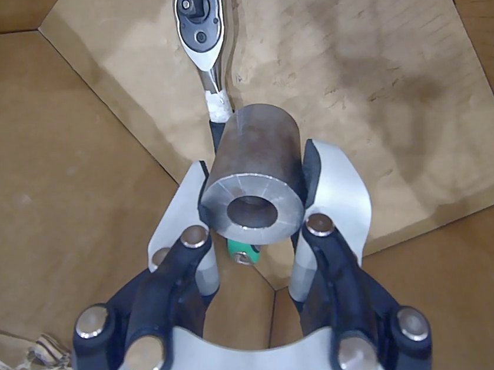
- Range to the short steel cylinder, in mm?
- 111 millimeters
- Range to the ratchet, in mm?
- 154 millimeters
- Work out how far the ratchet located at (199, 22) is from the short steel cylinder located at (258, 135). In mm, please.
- 83 millimeters
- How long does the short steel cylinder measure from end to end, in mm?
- 58 millimeters
